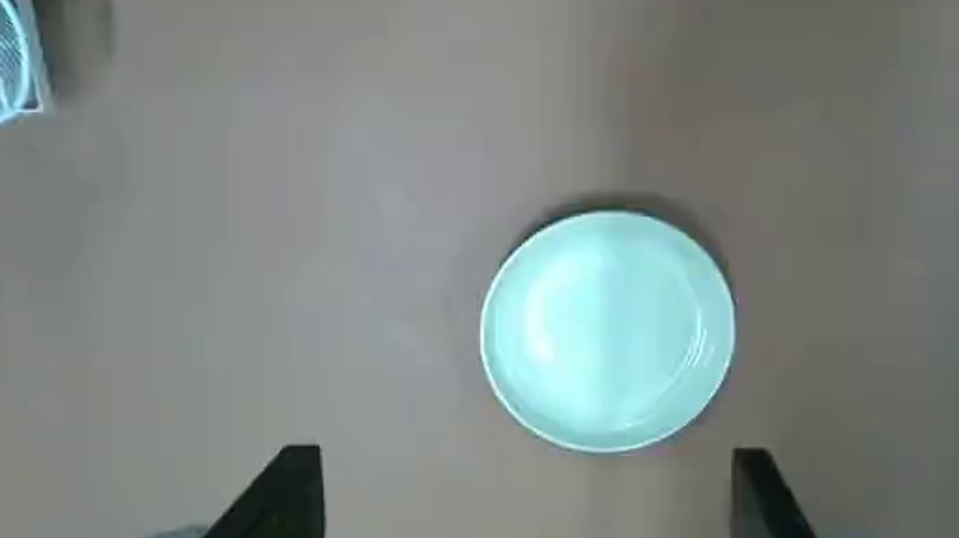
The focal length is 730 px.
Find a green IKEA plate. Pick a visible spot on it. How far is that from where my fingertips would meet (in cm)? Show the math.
Where the fingertips would meet: pixel (531, 462), depth: about 15.6 cm
Green IKEA plate: pixel (610, 320), depth: about 58.7 cm
Ahead = object depth - fingertip depth = 58.7 - 15.6 = 43.1 cm
Right of the fingertips: about 4.1 cm
Down from the fingertips: about 2.5 cm
Distance = sqrt(ahead^2 + right^2 + down^2) = sqrt(43.1^2 + 4.1^2 + 2.5^2) = 43.4 cm
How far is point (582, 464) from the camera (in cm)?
61.7
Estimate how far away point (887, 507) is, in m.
0.630
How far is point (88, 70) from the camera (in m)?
0.537
